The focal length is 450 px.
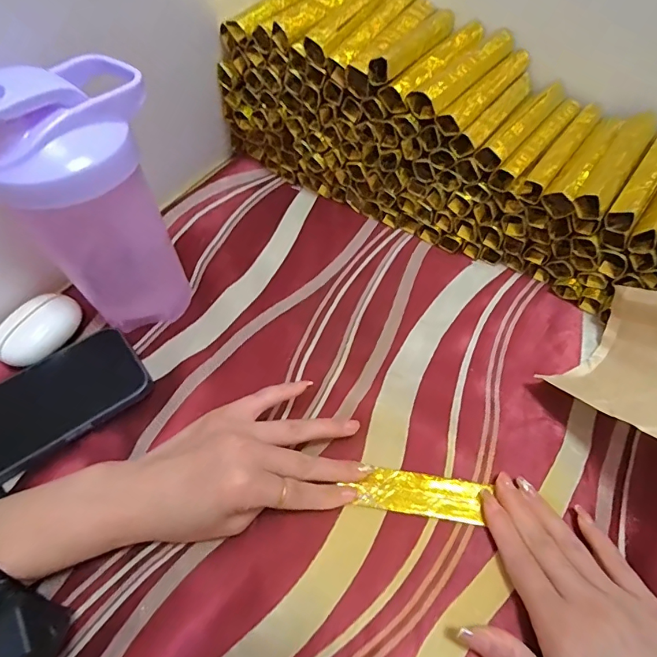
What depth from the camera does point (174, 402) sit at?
0.339 metres

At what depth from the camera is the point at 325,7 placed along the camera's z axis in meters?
0.391

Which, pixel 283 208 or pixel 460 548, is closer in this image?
pixel 460 548

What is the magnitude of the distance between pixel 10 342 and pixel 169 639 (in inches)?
9.26

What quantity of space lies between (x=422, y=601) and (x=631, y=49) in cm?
55.4

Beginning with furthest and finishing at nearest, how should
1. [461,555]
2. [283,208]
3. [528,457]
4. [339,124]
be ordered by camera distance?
[283,208]
[339,124]
[528,457]
[461,555]

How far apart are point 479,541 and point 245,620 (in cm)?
14.6

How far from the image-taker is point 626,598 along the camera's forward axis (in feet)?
0.734

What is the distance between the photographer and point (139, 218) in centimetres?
35.7

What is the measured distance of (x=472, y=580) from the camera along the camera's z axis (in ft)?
0.850

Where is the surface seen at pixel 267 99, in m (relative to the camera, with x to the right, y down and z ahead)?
(-0.054, -0.209, 0.433)

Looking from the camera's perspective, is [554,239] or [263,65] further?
[263,65]

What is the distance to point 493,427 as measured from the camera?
12.15 inches

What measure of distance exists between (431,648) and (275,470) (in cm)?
13.3

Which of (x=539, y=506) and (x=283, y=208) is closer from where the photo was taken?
(x=539, y=506)

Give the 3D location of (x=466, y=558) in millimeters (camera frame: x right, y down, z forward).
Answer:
(86, 144, 267)

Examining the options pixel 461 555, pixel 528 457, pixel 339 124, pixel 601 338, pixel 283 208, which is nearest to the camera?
pixel 461 555

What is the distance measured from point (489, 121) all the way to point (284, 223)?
0.675 ft

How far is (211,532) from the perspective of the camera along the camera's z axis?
26.4 centimetres

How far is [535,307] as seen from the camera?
376 millimetres

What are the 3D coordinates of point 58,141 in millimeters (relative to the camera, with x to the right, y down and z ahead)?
(-145, -100, 267)

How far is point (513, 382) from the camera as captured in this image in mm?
333

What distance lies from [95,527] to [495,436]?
0.253 metres
